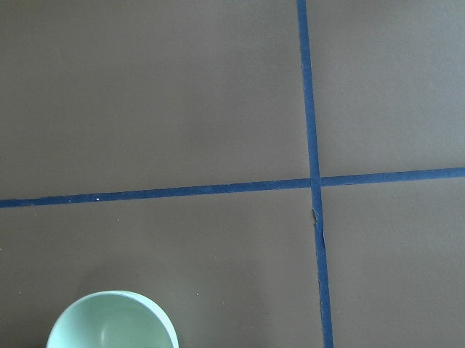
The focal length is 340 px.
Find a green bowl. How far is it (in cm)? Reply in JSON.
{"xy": [107, 319], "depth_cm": 37.1}
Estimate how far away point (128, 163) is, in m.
0.394
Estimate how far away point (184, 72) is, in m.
0.393
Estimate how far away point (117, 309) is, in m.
0.367
